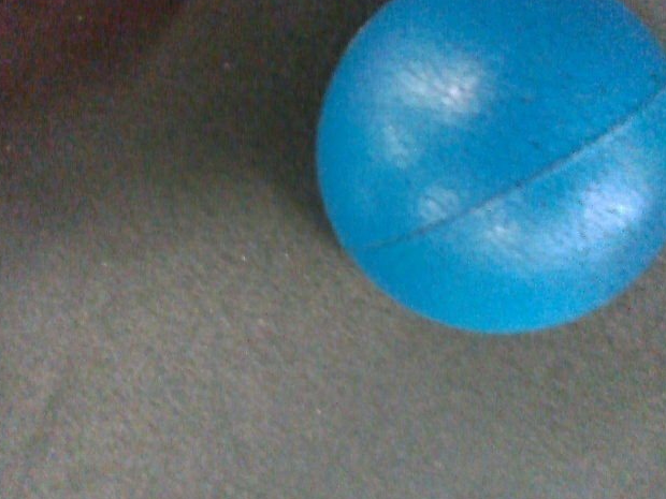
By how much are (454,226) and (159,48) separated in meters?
0.093

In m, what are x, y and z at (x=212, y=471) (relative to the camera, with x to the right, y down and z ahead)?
(-0.028, 0.051, 0.150)

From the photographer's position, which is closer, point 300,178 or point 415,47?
point 415,47

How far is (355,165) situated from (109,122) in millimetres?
78

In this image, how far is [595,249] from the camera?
0.093 metres

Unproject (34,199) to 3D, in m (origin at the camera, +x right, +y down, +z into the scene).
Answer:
(-0.069, -0.012, 0.153)

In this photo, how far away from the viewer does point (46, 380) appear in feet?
0.498

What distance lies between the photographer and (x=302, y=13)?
0.494ft

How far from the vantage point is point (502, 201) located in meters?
0.089

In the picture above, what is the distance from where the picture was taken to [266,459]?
150 mm

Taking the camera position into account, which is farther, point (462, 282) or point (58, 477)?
point (58, 477)

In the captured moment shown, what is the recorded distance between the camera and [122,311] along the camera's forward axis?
0.496 ft

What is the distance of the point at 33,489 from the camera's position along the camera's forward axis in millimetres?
152

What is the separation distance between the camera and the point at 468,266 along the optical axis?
0.094 meters

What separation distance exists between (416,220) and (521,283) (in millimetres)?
18

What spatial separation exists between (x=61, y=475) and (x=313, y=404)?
60 mm

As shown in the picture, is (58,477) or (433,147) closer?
(433,147)

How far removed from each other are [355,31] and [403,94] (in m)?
0.064

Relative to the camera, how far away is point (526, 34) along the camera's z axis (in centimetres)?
8.9

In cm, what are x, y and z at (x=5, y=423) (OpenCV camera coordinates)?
(-7.5, 4.0, 15.2)

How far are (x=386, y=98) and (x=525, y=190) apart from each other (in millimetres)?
24
